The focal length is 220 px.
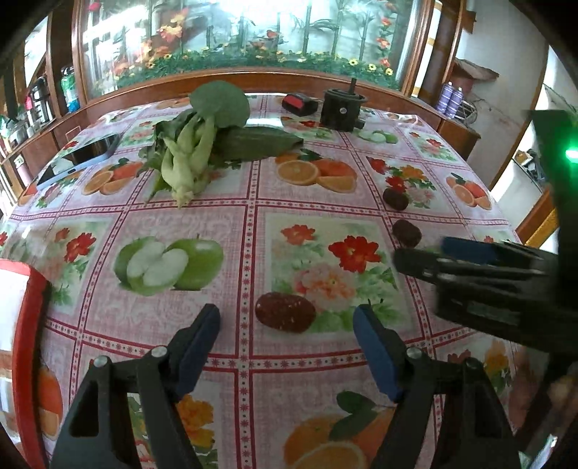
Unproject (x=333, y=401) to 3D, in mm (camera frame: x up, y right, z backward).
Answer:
(-83, 25, -97)

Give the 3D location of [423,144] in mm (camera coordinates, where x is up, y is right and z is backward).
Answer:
(182, 241, -304)

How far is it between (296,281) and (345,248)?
0.048m

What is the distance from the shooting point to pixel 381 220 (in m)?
0.185

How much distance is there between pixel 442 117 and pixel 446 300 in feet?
4.360

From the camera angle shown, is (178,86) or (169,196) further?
(178,86)

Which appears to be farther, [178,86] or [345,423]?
[178,86]

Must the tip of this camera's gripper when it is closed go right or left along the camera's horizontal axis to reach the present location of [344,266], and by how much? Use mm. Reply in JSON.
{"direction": "right", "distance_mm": 41}

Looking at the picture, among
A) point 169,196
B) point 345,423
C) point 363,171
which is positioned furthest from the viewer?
point 363,171

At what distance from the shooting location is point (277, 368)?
10.7 centimetres

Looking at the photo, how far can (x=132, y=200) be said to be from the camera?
6.73 inches

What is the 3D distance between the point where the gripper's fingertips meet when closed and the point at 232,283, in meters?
0.036

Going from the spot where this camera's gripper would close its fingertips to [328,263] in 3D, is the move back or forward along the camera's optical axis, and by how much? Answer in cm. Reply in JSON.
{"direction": "forward", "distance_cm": 2.0}

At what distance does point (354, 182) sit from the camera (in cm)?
21.4

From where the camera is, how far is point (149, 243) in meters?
0.144

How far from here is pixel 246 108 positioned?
9.44 inches

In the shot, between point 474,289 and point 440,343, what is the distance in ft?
0.260

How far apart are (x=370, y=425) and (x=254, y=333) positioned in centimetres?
8.8

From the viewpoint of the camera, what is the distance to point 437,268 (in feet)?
0.328

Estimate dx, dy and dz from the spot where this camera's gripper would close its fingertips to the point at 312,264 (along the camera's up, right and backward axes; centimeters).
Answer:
(2.4, 1.8, -1.8)

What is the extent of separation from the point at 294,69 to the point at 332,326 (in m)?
1.132

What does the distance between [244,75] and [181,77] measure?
295 mm

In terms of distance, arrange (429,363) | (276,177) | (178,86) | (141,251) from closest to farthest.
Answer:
(429,363), (141,251), (276,177), (178,86)

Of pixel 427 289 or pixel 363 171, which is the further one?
pixel 363 171

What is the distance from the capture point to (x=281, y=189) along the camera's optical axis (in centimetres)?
19.1

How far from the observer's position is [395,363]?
0.067 m

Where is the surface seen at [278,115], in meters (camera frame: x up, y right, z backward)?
(0.218, -0.012, -0.315)
